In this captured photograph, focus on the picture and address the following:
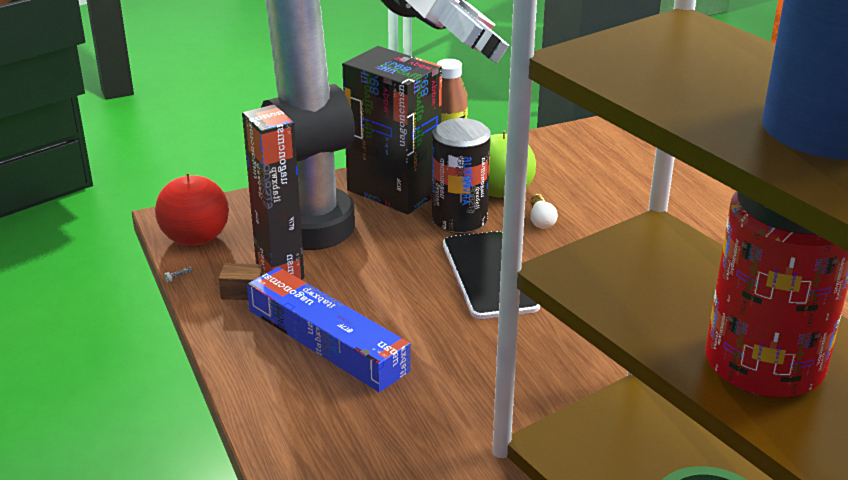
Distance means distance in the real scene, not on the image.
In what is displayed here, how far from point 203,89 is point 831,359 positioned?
2855mm

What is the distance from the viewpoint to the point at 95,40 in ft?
10.820

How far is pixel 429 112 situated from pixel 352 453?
46.6 cm

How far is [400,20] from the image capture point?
392.5 cm

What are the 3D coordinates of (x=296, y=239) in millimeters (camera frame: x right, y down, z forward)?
(-137, -1, 1231)

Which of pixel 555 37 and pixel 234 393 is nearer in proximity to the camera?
pixel 234 393

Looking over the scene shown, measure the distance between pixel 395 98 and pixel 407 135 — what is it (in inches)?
1.78

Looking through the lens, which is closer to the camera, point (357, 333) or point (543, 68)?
point (543, 68)

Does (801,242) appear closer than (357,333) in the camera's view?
Yes

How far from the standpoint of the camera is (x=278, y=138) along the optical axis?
3.798 ft

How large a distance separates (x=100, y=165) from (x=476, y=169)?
1.996 meters

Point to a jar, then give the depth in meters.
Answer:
[774,303], 0.744 meters

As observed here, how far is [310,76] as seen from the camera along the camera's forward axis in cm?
122.4

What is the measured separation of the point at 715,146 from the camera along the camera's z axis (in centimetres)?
70.7

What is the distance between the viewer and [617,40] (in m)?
0.846

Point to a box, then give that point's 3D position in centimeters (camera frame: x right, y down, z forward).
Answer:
(392, 126), at (-3.7, -13.2, 132.7)

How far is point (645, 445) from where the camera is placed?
1.018 metres

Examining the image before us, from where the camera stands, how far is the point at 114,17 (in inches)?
129.12

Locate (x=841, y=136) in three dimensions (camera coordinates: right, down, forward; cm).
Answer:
(25.0, -6.2, 68.5)
